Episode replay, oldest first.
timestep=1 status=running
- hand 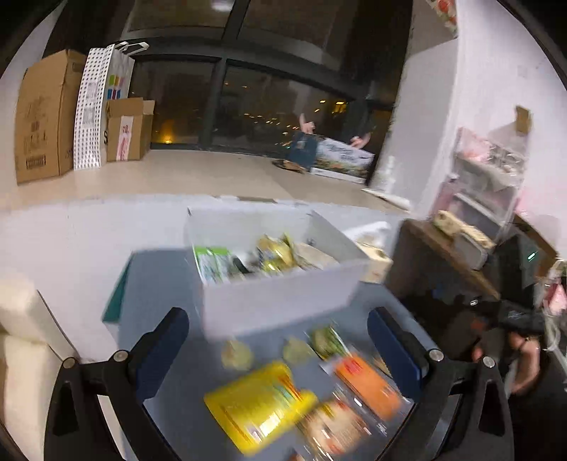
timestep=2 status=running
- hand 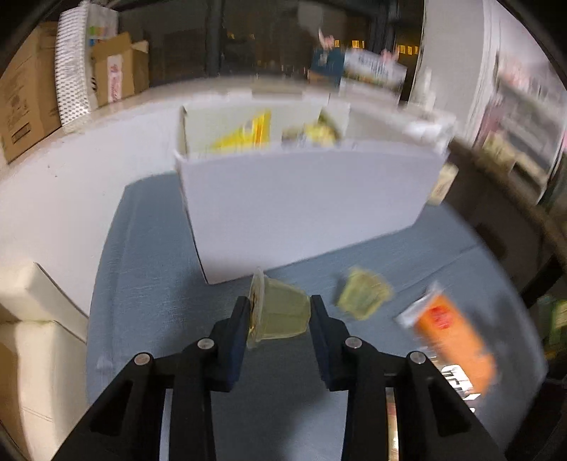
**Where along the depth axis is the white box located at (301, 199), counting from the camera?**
15.6 cm

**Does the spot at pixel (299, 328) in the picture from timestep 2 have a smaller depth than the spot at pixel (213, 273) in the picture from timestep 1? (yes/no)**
yes

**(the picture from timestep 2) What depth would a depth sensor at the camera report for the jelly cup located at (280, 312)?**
10.9 cm

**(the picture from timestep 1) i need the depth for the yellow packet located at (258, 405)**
21.2 cm

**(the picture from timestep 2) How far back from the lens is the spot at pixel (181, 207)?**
25.6 cm

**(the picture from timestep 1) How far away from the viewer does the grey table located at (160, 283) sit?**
35.6 cm

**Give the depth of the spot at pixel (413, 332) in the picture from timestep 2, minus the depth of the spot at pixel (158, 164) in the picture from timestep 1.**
-39.9 cm

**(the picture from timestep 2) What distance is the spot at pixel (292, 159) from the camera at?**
12.8 cm

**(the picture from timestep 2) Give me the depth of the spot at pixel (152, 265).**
19.1 cm

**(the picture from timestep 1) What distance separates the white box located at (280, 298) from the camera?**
29.8 cm

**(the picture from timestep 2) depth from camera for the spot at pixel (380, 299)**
16.0 cm

